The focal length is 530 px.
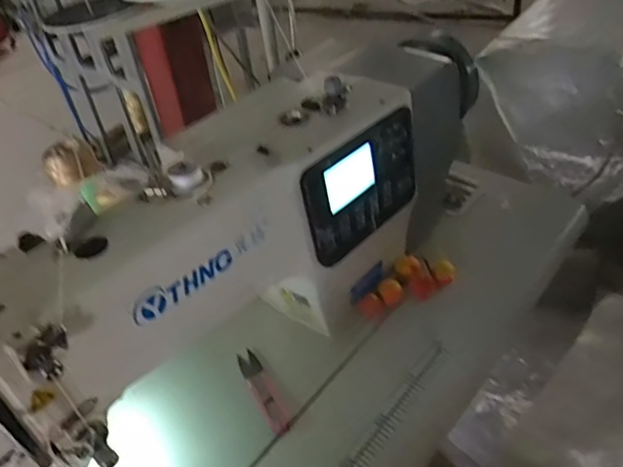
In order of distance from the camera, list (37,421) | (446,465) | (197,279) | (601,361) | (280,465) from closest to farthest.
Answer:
(37,421) < (197,279) < (280,465) < (601,361) < (446,465)

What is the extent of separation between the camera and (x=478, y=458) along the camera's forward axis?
100.9 cm

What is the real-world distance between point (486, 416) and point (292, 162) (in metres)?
0.768

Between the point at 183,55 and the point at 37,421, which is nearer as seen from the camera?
the point at 37,421

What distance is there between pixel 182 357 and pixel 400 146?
11.35 inches

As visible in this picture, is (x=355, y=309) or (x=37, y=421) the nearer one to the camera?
(x=37, y=421)

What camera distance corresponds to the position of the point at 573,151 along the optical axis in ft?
4.511

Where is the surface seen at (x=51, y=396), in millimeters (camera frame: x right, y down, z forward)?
(-160, 100, 324)

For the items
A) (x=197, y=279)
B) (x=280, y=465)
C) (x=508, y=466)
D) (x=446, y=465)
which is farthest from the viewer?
(x=446, y=465)

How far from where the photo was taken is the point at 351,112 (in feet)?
1.510

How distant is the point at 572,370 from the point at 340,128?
65.2cm

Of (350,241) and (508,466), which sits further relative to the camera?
(508,466)

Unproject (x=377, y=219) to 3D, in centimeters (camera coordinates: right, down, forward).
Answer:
(6.3, -1.3, 50.6)

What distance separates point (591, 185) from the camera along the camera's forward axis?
4.665ft

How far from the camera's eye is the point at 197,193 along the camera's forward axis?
0.388 m

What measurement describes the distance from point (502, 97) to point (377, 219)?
4.192 ft

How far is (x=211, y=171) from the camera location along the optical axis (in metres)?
0.410

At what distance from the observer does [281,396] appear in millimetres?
504

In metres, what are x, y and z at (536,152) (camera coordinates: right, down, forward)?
(0.649, -0.233, 1.517)

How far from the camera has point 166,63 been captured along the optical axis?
1.058 meters

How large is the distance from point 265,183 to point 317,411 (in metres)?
0.218

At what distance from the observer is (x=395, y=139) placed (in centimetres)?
48.7

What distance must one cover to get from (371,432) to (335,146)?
0.254 m
